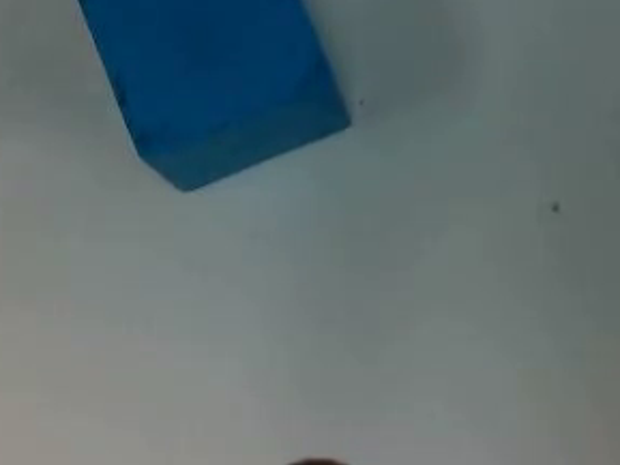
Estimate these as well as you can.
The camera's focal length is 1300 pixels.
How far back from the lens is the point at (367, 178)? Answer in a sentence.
Relative to the camera, the point at (367, 178) sits at a depth of 35.3 cm.
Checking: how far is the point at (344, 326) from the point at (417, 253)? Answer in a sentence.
distance from the point at (344, 326) to the point at (417, 253) is roughly 2.7 cm
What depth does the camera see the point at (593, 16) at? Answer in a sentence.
The estimated depth of the point at (593, 16) from the camera is 35.3 cm.
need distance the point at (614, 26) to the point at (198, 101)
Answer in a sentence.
In the real scene, the point at (614, 26) and the point at (198, 101) are separated by 12.1 cm, point to point.
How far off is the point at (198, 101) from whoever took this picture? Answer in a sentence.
Along the camera's viewing axis, the point at (198, 101) is 30.8 cm out.
